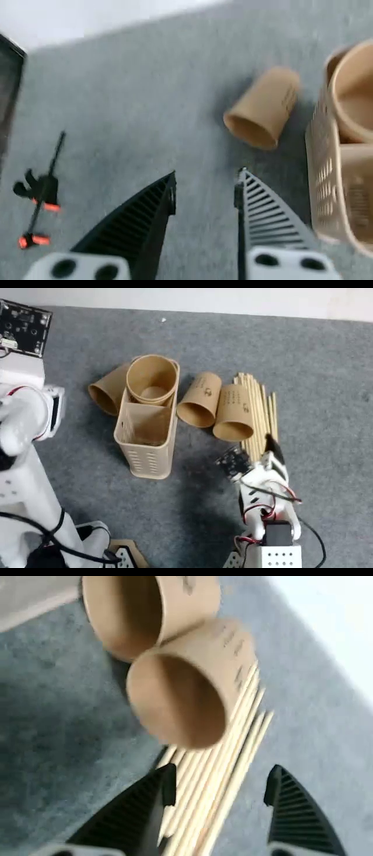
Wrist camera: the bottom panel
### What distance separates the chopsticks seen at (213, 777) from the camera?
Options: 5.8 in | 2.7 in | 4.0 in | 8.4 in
8.4 in

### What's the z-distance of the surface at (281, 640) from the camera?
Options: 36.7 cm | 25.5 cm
36.7 cm

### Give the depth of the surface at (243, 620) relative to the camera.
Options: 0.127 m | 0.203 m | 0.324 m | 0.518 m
0.324 m

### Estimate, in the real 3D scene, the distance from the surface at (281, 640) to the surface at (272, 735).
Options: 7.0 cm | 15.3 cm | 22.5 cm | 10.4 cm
15.3 cm

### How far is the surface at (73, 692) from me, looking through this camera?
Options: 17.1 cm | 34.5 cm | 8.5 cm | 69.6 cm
17.1 cm

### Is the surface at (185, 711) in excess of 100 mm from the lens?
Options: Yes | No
Yes

